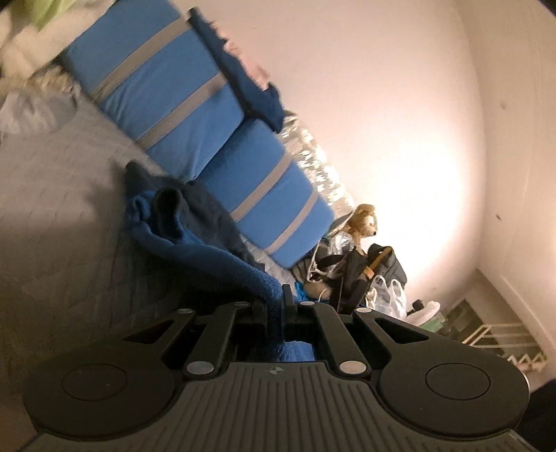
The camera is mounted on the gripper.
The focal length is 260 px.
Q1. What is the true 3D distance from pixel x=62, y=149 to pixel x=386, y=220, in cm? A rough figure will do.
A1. Looks like 168 cm.

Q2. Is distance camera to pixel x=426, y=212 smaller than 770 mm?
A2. no

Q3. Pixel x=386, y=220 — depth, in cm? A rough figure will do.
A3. Pixel x=386, y=220 sits about 160 cm away.

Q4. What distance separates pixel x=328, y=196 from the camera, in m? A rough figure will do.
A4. Close to 1.17 m.

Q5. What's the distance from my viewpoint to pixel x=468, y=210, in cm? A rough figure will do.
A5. I'd estimate 197 cm.

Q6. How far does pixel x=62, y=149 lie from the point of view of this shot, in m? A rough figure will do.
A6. Looks like 0.32 m.

